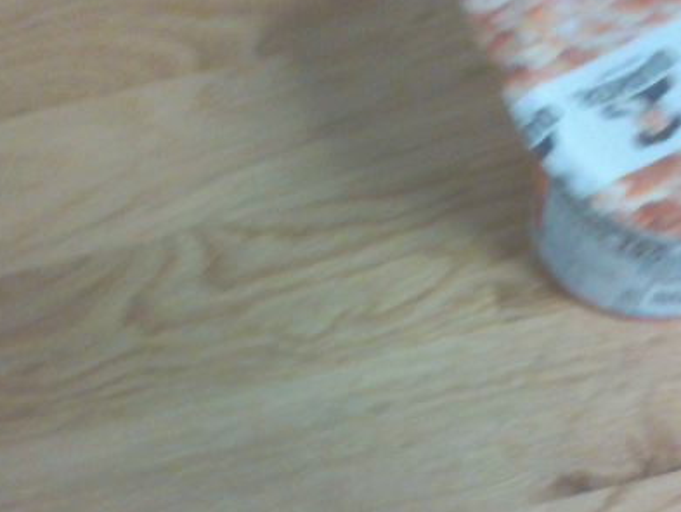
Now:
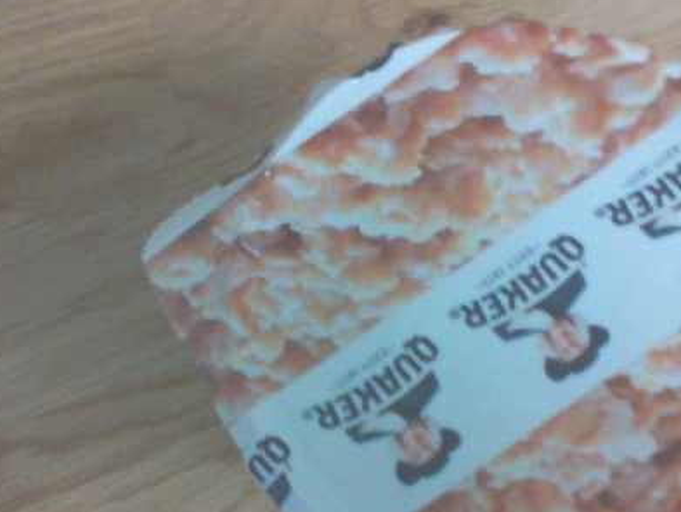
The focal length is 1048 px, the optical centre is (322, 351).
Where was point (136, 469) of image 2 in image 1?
[355, 257]
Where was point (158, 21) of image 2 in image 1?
out of view
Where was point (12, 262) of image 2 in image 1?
[273, 97]
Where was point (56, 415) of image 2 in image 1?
[296, 212]
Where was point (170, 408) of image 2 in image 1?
[387, 215]
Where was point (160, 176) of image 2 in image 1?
[397, 41]
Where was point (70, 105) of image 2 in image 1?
out of view
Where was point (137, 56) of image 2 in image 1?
out of view
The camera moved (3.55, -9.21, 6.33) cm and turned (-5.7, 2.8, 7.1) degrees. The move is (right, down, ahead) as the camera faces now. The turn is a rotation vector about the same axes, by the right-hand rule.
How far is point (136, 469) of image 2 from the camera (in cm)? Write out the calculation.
Same point in image 1: (355, 257)
Lens distortion: small
With the camera's turn undone = (355, 257) rotated by (5.7, -2.8, -7.1) degrees = (285, 151)
Shift in y = 151 - 469 = -318 px
Pixels from centre = 151 - 351 = -200 px
Depth = (focal length × move down - pixels from centre × move ahead) / shift = (1048 × (-9.21) - (-200) × 6.33) / (-318) = (-9652.08 - (-1266)) / (-318) = -8386.08 / (-318) = 26.4 cm
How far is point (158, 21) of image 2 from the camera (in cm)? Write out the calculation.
Same point in image 1: out of view, so can't triangulate
Estimated depth ≈ 27.4 cm
